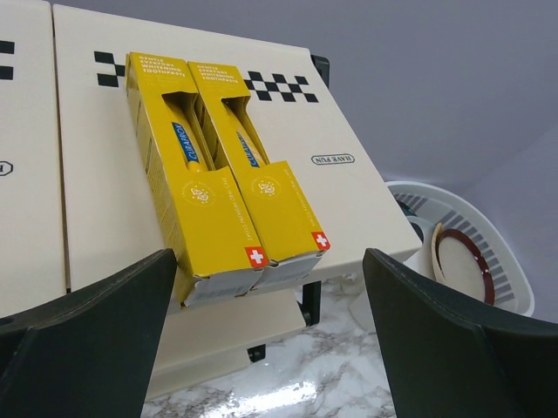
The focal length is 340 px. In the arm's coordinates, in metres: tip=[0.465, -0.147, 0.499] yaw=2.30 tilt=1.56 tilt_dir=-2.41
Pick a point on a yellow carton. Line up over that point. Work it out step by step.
Yellow carton: at (204, 218)
Where the gripper would land: (261, 263)
Offset right in the image ≈ -0.029 m
Offset up in the image ≈ 0.018 m
Image right, in the arm's axes = (cos(yaw), sin(yaw)) = (cos(2.30), sin(2.30)) = (-0.666, 0.746)
Image up, in the arm's axes = (-sin(yaw), cos(yaw)) = (-0.746, -0.666)
Move = offset right · image right + offset up · image up = -0.029 · (-0.666, 0.746) + 0.018 · (-0.746, -0.666) = (0.006, -0.034) m
Target = tip + move = (0.465, -0.147) + (0.006, -0.034) = (0.471, -0.181) m
Distance to move = √(0.006² + (-0.034)²) = 0.035 m
Lined up before the move (within 0.02 m)? 0.035 ≥ 0.02, so no
